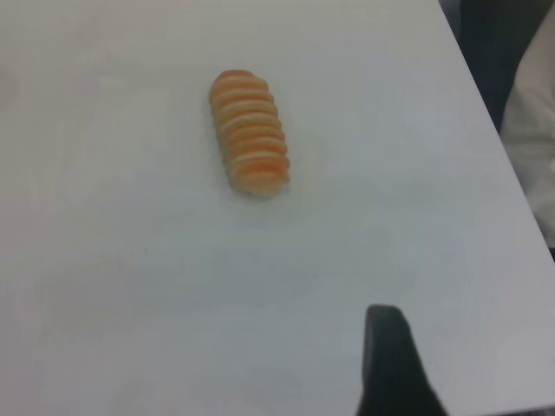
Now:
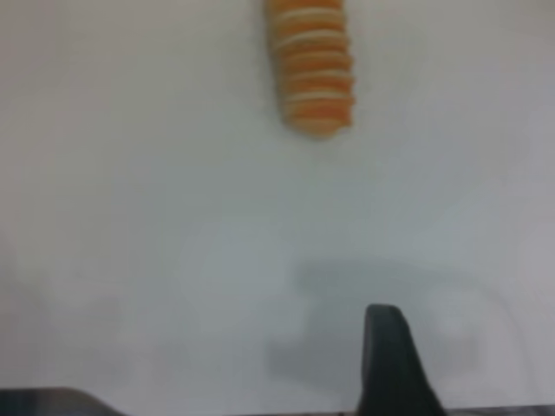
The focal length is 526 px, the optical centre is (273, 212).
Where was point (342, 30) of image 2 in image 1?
[273, 115]
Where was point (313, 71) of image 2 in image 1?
[251, 139]
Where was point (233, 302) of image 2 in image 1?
[192, 339]
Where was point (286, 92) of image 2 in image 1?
[231, 158]
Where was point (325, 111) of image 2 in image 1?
[263, 166]
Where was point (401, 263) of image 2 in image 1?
[346, 293]
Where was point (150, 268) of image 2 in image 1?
[113, 315]
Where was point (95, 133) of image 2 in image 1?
[71, 208]
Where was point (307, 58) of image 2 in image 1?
[245, 131]
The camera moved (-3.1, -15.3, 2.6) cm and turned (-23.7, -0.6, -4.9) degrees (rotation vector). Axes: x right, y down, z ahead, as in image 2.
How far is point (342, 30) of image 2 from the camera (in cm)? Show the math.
In image 1: (273, 115)
Lens distortion: small
Corrected for the turn = (273, 115) rotated by (23.7, 0.6, 4.9) degrees = (300, -144)
Shift in y = -144 − 30 = -174 px
Pixels from centre = -144 − 212 = -356 px
Depth = (focal length × move down − pixels from centre × move ahead) ÷ shift = (526 × (-15.3) − (-356) × 2.6) ÷ (-174) = (-8047.8 − (-925.6)) ÷ (-174) = -7122.2 ÷ (-174) = 40.9 cm
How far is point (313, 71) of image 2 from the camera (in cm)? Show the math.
In image 1: (251, 139)
Lens distortion: small
Corrected for the turn = (251, 139) rotated by (23.7, 0.6, 4.9) degrees = (271, -113)
Shift in y = -113 − 71 = -184 px
Pixels from centre = -113 − 212 = -325 px
Depth = (focal length × move down − pixels from centre × move ahead) ÷ shift = (526 × (-15.3) − (-325) × 2.6) ÷ (-184) = (-8047.8 − (-845)) ÷ (-184) = -7202.8 ÷ (-184) = 39.1 cm
